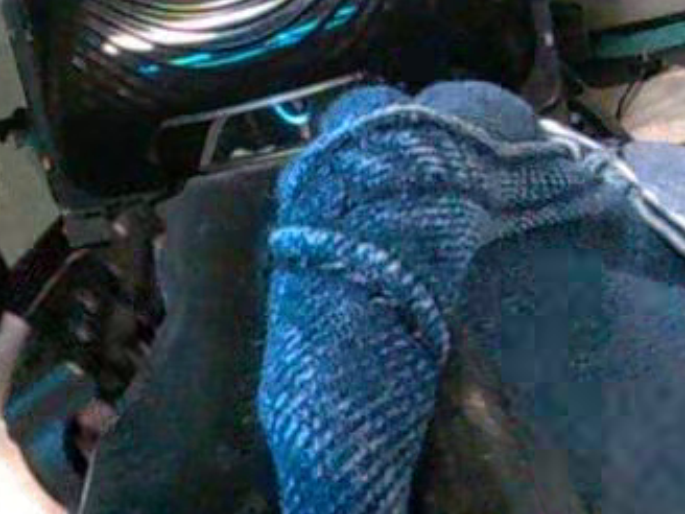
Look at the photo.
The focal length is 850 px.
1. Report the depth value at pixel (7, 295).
19.0 cm.
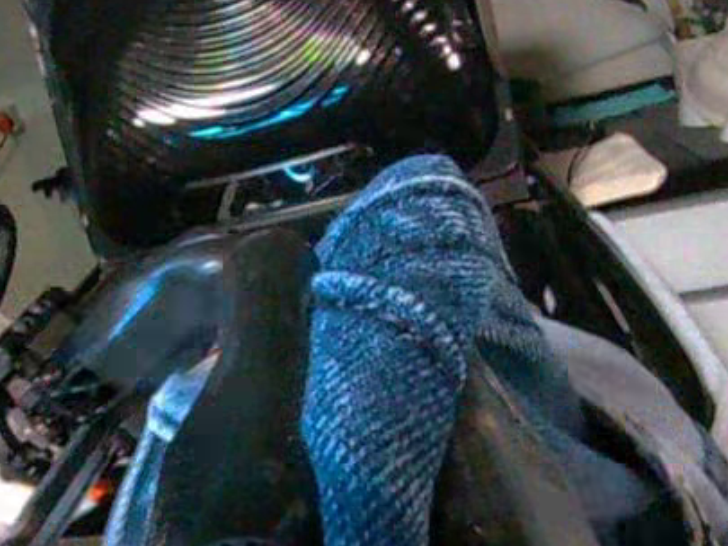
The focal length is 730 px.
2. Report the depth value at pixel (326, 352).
6.3 cm.
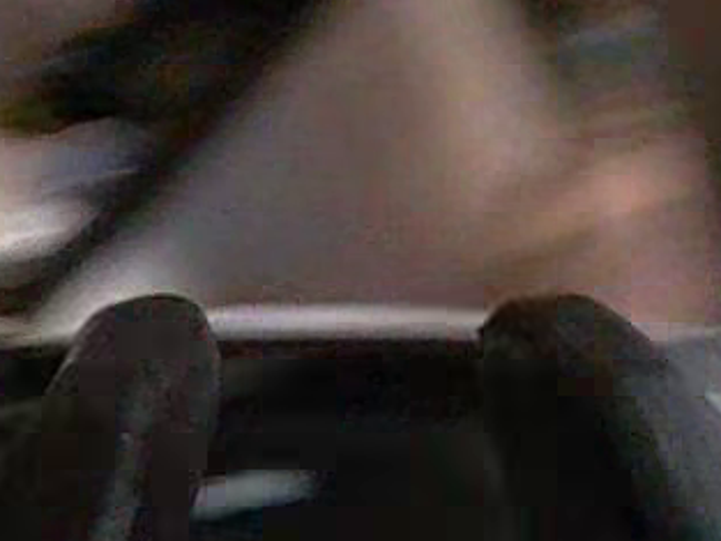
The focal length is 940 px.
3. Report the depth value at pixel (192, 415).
8.2 cm.
